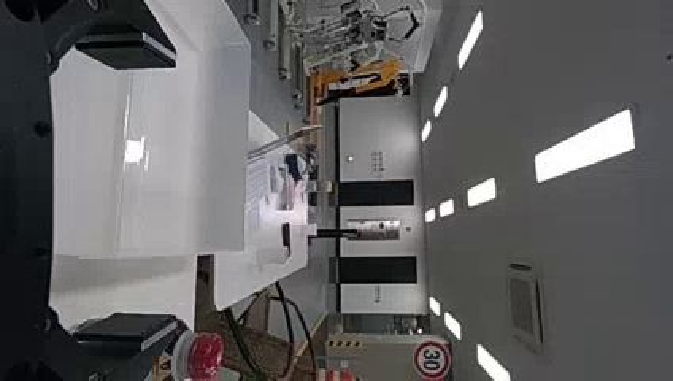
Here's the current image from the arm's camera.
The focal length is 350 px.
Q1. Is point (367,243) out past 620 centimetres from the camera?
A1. yes

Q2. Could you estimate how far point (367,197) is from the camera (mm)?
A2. ~10565 millimetres

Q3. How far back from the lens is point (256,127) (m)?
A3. ~1.205 metres

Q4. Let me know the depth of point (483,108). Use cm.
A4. ~503.3 centimetres

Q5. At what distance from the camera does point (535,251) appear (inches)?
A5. ~133.7 inches

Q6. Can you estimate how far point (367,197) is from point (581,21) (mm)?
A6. ~8132 millimetres

